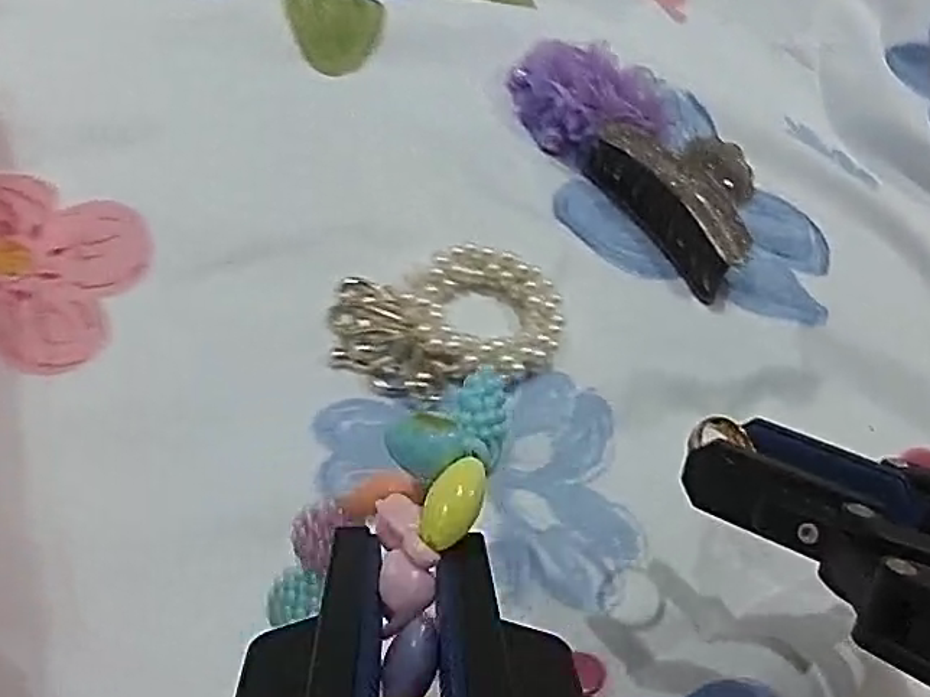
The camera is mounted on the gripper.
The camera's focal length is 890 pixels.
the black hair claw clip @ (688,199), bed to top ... 3.6 centimeters
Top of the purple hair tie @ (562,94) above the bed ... 2.7 centimeters
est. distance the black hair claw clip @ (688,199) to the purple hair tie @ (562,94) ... 7.8 centimeters
